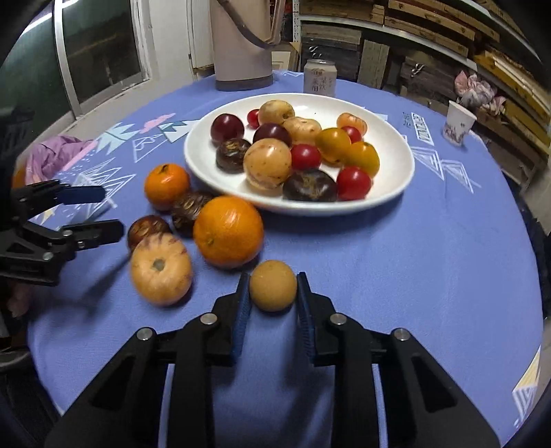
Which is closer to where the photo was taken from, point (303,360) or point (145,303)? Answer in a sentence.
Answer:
Point (303,360) is closer to the camera.
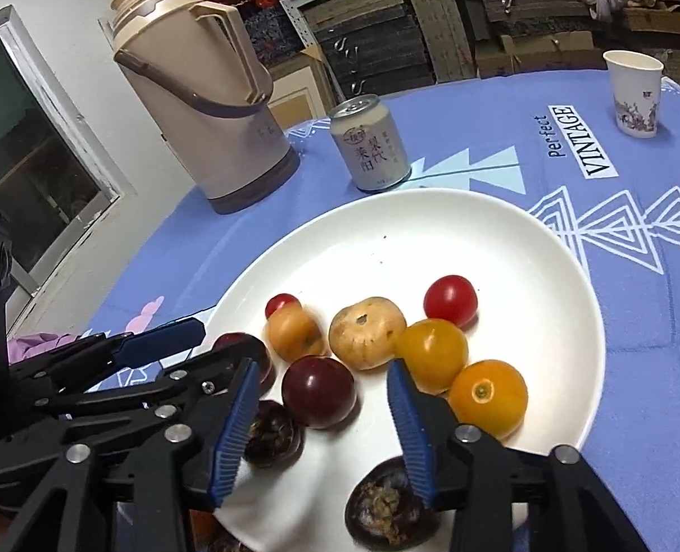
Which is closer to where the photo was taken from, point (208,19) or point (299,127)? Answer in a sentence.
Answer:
Point (208,19) is closer to the camera.
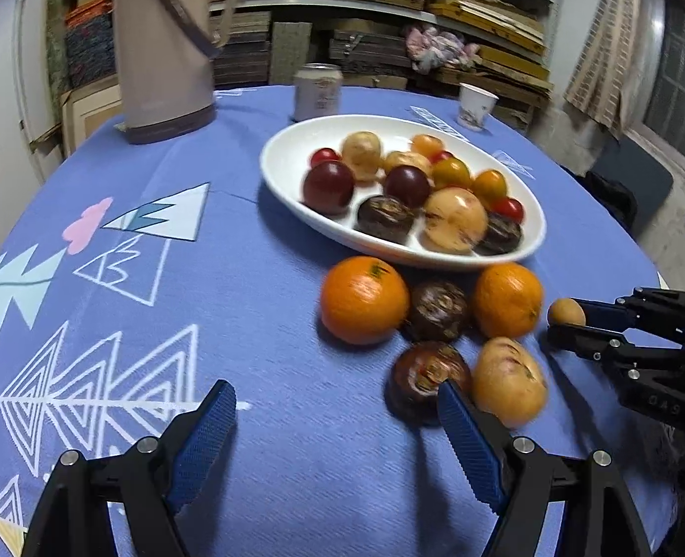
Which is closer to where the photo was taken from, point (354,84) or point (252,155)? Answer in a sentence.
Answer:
Point (252,155) is closer to the camera.
